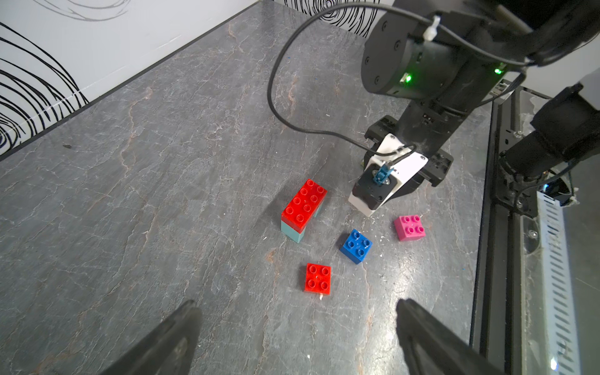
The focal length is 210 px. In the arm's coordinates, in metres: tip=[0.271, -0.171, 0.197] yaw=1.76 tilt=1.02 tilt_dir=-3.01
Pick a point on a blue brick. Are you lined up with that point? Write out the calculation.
Blue brick: at (355, 249)
Spot straight below the gripper: (283, 319)
Offset right in the image ~ 0.094 m
Offset up in the image ~ 0.079 m
Image right, in the arm's axes = (cos(yaw), sin(yaw)) = (cos(1.76), sin(1.76)) = (-0.188, 0.982)
Image up, in the arm's axes = (-sin(yaw), cos(yaw)) = (-0.982, -0.188)
Move = offset right * image right + offset up * image up = 0.094 * (-0.188, 0.982) + 0.079 * (-0.982, -0.188) = (-0.095, 0.077) m
New position = tip + move = (0.271, -0.171) + (-0.095, 0.077) = (0.176, -0.094) m
Length of the move = sqrt((-0.095)**2 + 0.077**2) = 0.122 m
Lined up (within 0.02 m)? 0.122 >= 0.02, so no
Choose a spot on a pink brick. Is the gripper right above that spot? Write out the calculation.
Pink brick: at (409, 225)
Spot straight below the gripper: (283, 319)
Offset right in the image ~ 0.183 m
Offset up in the image ~ 0.114 m
Image right, in the arm's axes = (cos(yaw), sin(yaw)) = (cos(1.76), sin(1.76)) = (-0.188, 0.982)
Image up, in the arm's axes = (-sin(yaw), cos(yaw)) = (-0.982, -0.188)
Move = offset right * image right + offset up * image up = 0.183 * (-0.188, 0.982) + 0.114 * (-0.982, -0.188) = (-0.146, 0.158) m
New position = tip + move = (0.271, -0.171) + (-0.146, 0.158) = (0.125, -0.013) m
Length of the move = sqrt((-0.146)**2 + 0.158**2) = 0.215 m
Lined up (within 0.02 m)? 0.215 >= 0.02, so no
